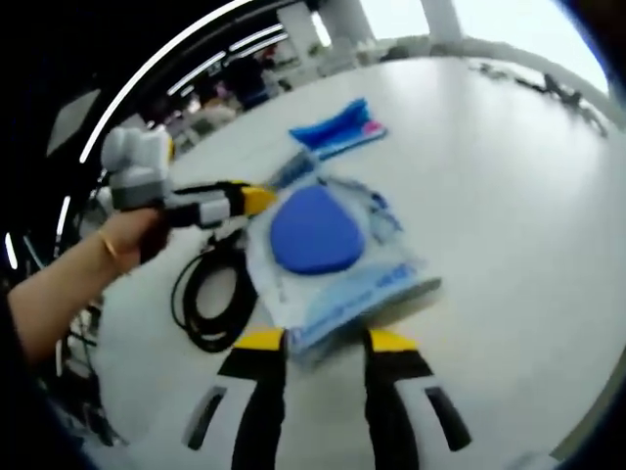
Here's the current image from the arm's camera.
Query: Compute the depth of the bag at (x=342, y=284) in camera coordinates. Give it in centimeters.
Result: Its depth is about 13.6 centimeters.
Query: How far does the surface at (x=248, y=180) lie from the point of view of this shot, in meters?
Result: I'd say 0.308 meters.
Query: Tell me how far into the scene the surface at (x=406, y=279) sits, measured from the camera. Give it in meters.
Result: Estimated at 0.113 meters.
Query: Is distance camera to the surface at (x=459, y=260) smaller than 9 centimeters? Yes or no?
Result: no
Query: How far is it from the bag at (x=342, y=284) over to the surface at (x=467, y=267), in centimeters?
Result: My estimate is 8.9 centimeters.
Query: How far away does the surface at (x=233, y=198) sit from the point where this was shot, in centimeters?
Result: It's roughly 19.3 centimeters from the lens.
